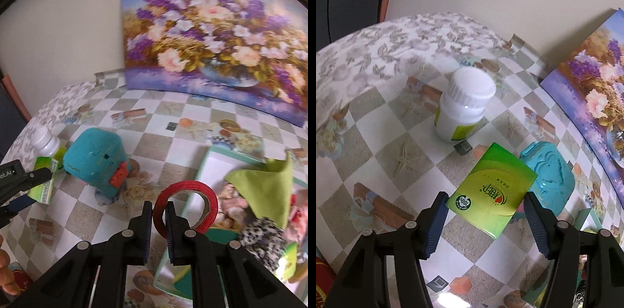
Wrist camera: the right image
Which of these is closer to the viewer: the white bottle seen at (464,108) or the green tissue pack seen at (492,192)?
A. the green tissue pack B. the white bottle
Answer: A.
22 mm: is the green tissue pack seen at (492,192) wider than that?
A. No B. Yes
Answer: B.
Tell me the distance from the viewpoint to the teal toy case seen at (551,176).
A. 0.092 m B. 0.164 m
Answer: B.
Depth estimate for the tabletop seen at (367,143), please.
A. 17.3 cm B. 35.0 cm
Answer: A.
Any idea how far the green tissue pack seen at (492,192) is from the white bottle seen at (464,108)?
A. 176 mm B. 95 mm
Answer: B.
